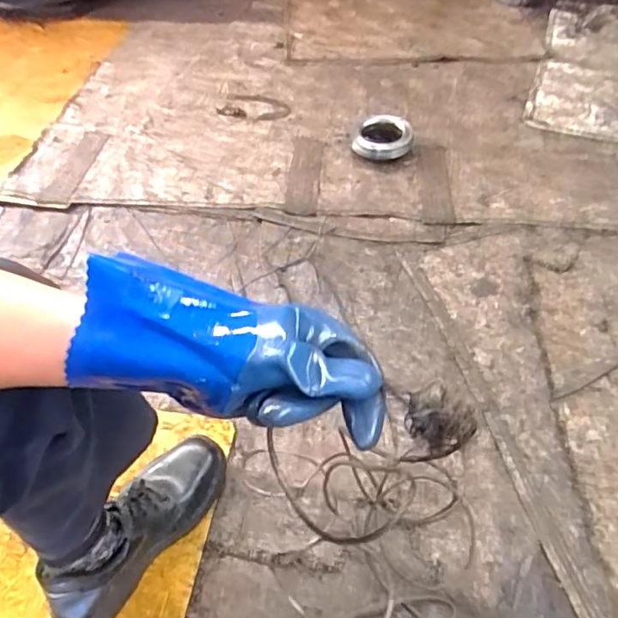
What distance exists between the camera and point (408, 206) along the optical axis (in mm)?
1134

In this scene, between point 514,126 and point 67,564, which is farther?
point 514,126

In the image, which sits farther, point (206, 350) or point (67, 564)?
point (67, 564)

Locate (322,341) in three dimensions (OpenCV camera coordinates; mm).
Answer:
(10, 21, 357)

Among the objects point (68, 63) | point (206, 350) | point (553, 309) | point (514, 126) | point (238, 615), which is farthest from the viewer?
point (68, 63)

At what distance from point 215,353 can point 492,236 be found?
2.869 feet

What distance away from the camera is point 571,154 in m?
1.205

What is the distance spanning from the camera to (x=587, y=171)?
45.56 inches

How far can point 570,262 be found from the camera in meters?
1.021

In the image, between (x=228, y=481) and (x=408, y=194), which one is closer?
(x=228, y=481)

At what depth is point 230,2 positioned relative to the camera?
6.346ft

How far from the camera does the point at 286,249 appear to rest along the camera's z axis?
1079mm

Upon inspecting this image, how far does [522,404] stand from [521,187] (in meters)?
0.553

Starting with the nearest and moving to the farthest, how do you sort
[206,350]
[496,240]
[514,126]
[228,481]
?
[206,350], [228,481], [496,240], [514,126]

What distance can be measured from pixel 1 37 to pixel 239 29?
2.679 ft

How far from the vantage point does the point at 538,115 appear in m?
1.323

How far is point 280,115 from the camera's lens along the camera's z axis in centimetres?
136.4

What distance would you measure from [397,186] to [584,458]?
0.673 m

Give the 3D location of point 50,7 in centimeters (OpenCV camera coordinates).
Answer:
(-97.3, -113.8, 194.0)

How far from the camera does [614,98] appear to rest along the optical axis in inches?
53.88

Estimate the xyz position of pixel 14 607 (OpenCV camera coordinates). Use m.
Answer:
(-0.365, 0.368, 0.711)

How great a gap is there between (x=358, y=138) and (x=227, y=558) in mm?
935

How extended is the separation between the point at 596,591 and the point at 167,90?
4.919 feet
